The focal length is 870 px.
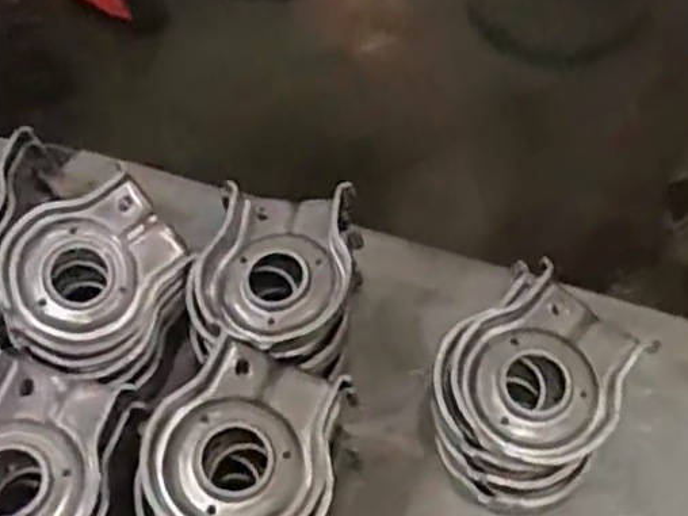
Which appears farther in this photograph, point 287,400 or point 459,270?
point 459,270

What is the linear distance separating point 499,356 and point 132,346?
0.26m

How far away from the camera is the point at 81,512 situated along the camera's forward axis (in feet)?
1.63

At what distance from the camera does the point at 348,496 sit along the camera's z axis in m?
0.57

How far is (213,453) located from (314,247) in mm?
167

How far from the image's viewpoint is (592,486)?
0.55 meters

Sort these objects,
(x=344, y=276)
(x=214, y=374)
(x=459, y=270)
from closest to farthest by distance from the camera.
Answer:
1. (x=214, y=374)
2. (x=344, y=276)
3. (x=459, y=270)

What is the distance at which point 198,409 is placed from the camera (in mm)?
526

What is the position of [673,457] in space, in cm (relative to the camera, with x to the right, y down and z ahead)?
(21.5, 13.0, 56.1)

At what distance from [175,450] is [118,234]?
0.621ft

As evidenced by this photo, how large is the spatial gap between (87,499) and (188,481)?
5.8 centimetres

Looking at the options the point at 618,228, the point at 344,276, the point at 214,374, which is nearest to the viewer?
the point at 214,374

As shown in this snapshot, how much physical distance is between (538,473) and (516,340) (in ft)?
0.28

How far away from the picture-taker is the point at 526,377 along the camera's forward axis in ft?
1.82

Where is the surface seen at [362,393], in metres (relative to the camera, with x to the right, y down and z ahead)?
(0.013, 0.095, 0.611)

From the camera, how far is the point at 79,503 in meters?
0.50

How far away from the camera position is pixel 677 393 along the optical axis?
0.58 meters

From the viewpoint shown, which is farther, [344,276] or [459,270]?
[459,270]

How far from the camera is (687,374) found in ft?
1.92

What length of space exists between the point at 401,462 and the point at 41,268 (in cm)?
27.9

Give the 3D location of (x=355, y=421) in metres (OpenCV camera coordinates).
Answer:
(0.008, 0.113, 0.601)

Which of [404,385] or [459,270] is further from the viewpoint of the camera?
[459,270]

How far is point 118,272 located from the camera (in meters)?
0.64
